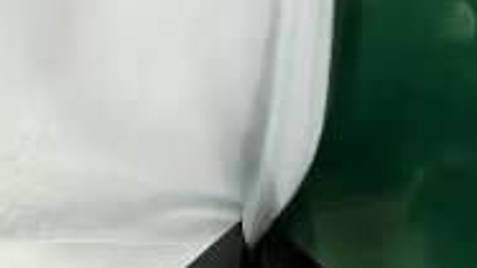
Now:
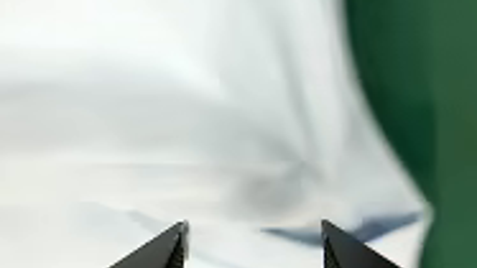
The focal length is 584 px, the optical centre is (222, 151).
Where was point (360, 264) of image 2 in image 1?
on the gripper
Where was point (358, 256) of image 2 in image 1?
on the gripper
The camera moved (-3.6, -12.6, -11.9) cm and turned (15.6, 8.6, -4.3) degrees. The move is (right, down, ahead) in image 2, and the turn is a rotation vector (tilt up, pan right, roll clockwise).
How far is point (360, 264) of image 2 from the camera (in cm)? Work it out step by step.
In image 1: it moves with the camera, so can't triangulate
Estimated depth ≈ 14.2 cm
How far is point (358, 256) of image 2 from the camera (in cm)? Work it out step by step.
In image 1: it moves with the camera, so can't triangulate
Estimated depth ≈ 14.5 cm
